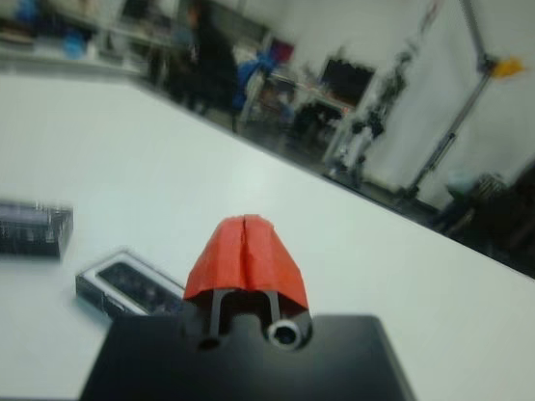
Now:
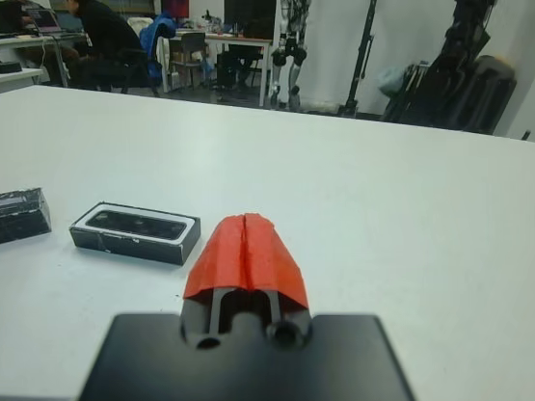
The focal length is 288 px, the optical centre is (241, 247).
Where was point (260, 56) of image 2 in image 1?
[339, 117]
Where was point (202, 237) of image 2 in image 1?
hidden
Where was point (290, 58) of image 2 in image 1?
[367, 129]
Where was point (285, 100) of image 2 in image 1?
[348, 164]
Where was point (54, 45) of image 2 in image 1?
[161, 50]
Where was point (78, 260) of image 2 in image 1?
[73, 313]
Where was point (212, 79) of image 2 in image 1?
[287, 123]
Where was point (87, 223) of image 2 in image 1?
[97, 274]
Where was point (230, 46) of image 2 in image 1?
[315, 100]
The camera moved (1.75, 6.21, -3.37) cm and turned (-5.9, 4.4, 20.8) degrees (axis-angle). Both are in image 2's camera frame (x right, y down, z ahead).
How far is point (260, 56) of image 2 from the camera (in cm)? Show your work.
Match in image 1: (339, 117)
Lens distortion: small
Without the rotation = (339, 117) rotated by (5.9, -4.4, -20.8) degrees = (261, 58)
Disparity in y = 58 - 56 = 2 px, too small to triangulate
Estimated depth ≈ 337.9 cm
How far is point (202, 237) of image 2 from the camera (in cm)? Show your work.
Match in image 1: hidden, so can't triangulate
Estimated depth ≈ 27.6 cm
